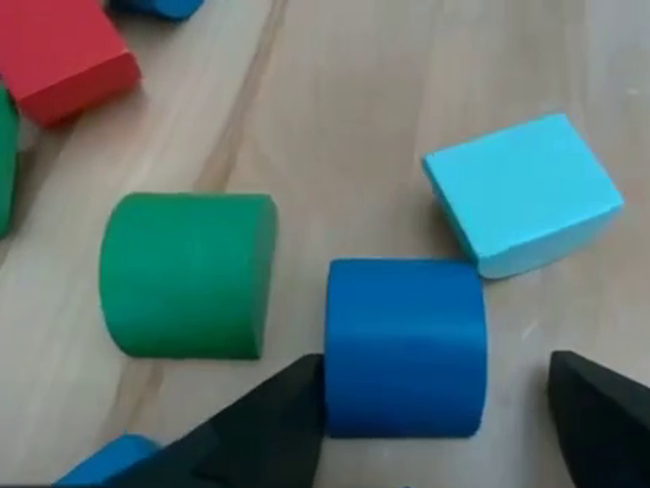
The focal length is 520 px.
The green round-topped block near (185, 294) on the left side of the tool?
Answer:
Yes
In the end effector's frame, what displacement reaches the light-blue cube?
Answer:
Right 0.019 m / up 0.037 m / forward 0.015 m
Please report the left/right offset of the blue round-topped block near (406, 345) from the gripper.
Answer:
Left 0.006 m
